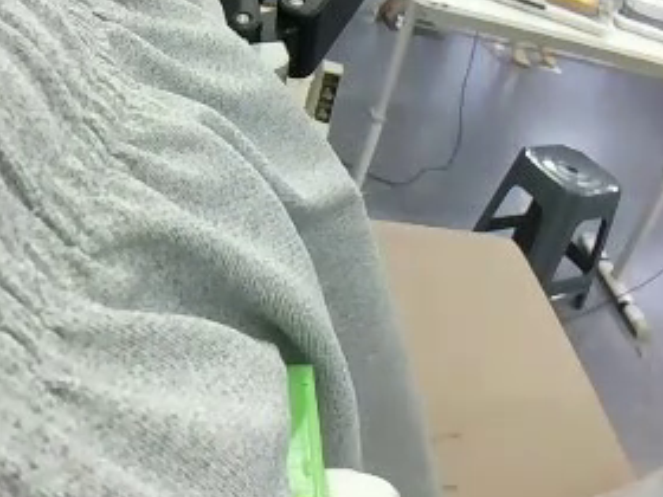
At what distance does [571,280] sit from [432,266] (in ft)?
5.366

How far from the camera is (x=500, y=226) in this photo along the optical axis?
260.1 centimetres

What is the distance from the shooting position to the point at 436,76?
11.673 feet

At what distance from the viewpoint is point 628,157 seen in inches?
133.27

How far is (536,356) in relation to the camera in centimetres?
82.6

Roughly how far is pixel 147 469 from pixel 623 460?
0.723m

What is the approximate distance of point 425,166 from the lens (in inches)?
113.75

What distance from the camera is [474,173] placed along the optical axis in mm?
2934

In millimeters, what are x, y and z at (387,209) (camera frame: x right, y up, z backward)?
(170, 117, -2607)

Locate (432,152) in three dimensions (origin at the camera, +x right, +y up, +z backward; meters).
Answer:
(0.356, 0.333, -2.989)

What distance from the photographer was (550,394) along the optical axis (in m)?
0.786

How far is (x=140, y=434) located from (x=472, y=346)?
2.455 feet

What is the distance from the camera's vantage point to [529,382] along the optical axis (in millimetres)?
794

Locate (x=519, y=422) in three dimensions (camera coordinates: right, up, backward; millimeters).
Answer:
(169, -156, -746)

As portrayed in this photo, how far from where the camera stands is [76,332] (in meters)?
0.092
